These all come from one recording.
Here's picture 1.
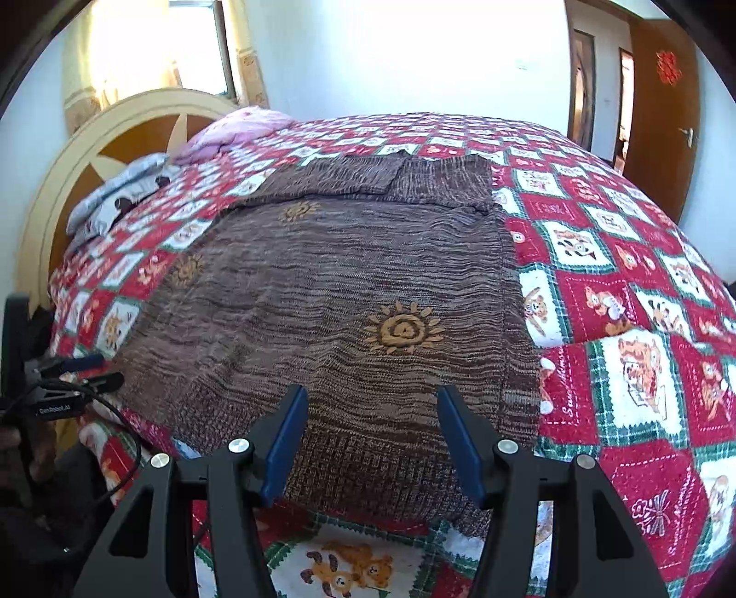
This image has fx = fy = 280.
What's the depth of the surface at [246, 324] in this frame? About 21.5 centimetres.
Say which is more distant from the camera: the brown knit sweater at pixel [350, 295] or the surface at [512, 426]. The brown knit sweater at pixel [350, 295].
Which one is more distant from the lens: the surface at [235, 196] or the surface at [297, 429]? The surface at [235, 196].
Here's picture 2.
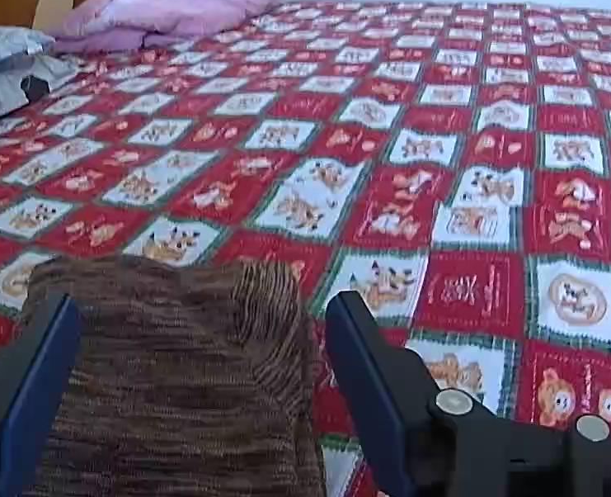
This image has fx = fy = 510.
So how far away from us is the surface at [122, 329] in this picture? About 29.2 centimetres.
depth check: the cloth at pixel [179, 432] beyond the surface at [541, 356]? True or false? False.
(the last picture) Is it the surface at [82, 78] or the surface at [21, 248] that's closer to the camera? The surface at [21, 248].
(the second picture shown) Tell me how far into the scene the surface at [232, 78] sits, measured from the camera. About 89.0 centimetres.
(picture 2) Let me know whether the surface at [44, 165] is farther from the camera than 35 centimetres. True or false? True.
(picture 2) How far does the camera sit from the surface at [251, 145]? About 63.6 centimetres.
